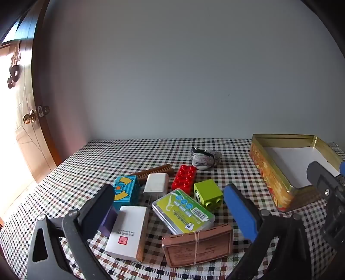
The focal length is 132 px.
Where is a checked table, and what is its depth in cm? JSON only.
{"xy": [86, 164], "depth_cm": 33.4}
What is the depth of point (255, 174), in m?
0.223
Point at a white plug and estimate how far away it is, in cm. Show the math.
Pixel: (156, 183)
Edge pixels: (144, 186), (168, 188)
Apparent size = sqrt((168 - 144)^2 + (188 - 186)^2) = 24 px
Real size ≈ 3.9 cm
Depth = focal length * real size / apparent size = 132 * 3.9 / 24 = 21.4 cm
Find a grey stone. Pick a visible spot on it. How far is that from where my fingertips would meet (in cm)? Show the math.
Where the fingertips would meet: at (168, 181), depth ≈ 13.1 cm
Grey stone: at (205, 159), depth ≈ 25.3 cm
Ahead = object depth - fingertip depth = 25.3 - 13.1 = 12.2 cm
Right of the fingertips ≈ 7.2 cm
Down from the fingertips ≈ -1.0 cm
Straight-line distance = sqrt(ahead^2 + right^2 + down^2) = sqrt(12.2^2 + 7.2^2 + (-1.0)^2) = 14.2 cm
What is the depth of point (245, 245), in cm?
10.9
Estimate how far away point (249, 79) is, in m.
0.278
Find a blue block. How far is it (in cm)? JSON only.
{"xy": [126, 189], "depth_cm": 19.3}
